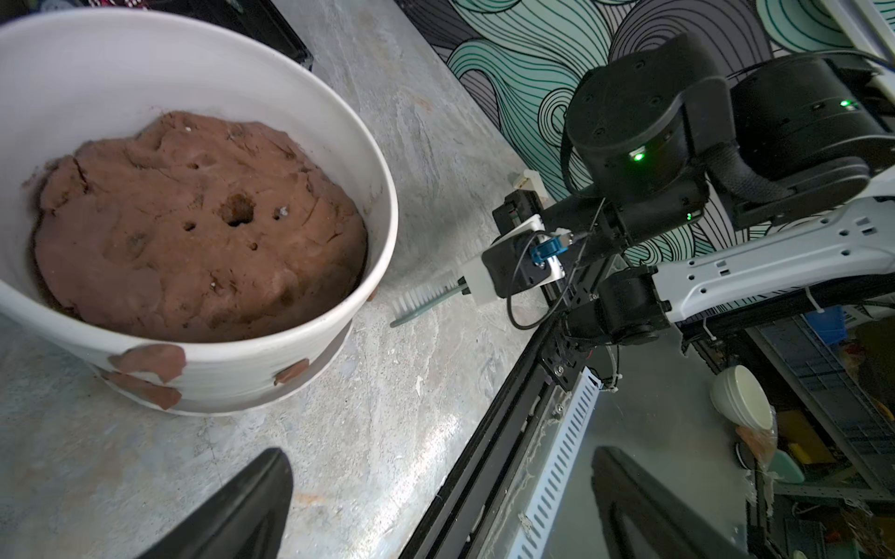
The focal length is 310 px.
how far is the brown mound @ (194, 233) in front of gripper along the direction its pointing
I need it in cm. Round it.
about 13 cm
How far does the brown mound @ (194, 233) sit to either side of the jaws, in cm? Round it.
left: 16 cm
